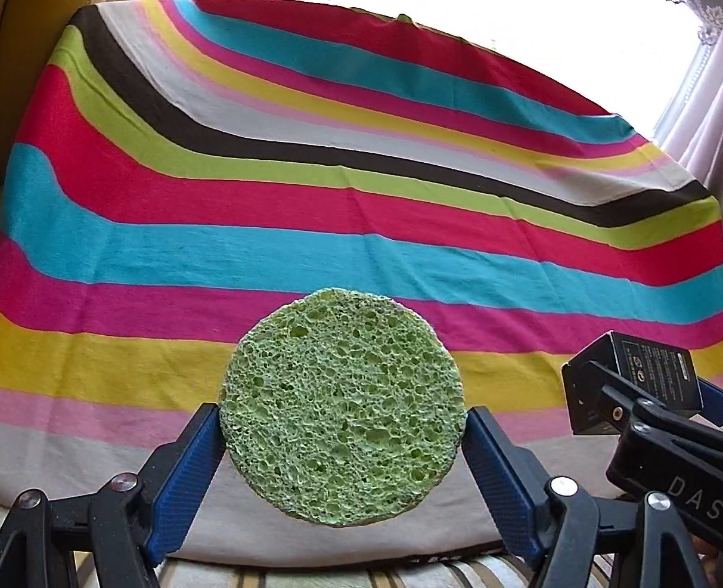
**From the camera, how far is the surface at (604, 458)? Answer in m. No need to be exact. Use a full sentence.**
From the viewpoint of this photo, the surface at (604, 458) is 0.21 m away.

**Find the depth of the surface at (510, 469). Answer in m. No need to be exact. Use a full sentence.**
The estimated depth of the surface at (510, 469) from the camera is 0.08 m.

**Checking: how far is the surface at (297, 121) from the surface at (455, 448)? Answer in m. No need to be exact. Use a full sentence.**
Taking depth into account, the surface at (297, 121) and the surface at (455, 448) are 0.41 m apart.

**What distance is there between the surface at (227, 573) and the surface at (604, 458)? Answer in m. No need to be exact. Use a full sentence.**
Going straight from the surface at (227, 573) to the surface at (604, 458) covers 0.26 m.

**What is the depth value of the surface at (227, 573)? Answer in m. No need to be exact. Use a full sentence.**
The camera sees the surface at (227, 573) at a depth of 0.13 m.

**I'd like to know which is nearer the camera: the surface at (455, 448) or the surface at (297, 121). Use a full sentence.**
In the comparison between the surface at (455, 448) and the surface at (297, 121), the closer to the camera is the surface at (455, 448).

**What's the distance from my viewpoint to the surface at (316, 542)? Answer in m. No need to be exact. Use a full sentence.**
The z-distance from the camera to the surface at (316, 542) is 0.15 m.

